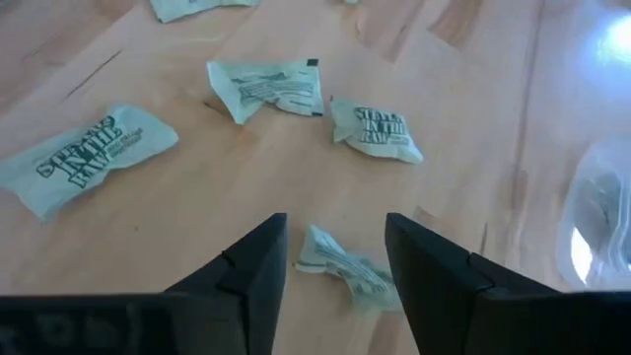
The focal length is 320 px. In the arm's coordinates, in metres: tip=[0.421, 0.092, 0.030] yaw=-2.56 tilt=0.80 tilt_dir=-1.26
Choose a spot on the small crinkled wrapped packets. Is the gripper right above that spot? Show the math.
Small crinkled wrapped packets: pixel (374, 129)
Spot straight below the gripper: (320, 245)
Gap right in the image ≈ 0.028 m
Gap up in the image ≈ 0.058 m
Image right, in the arm's axes = (cos(yaw), sin(yaw)) = (cos(-2.56), sin(-2.56)) = (-0.836, -0.549)
Image up, in the arm's axes = (-sin(yaw), cos(yaw)) = (0.549, -0.836)
Move = gap right × image right + gap up × image up = 0.028 × (-0.836, -0.549) + 0.058 × (0.549, -0.836) = (0.008, -0.064) m
New position = tip + move = (0.421, 0.092) + (0.008, -0.064) = (0.429, 0.028) m
Length of the move = √(0.008² + (-0.064)²) = 0.064 m
Lined up (within 0.02 m)? 0.064 ≥ 0.02, so no
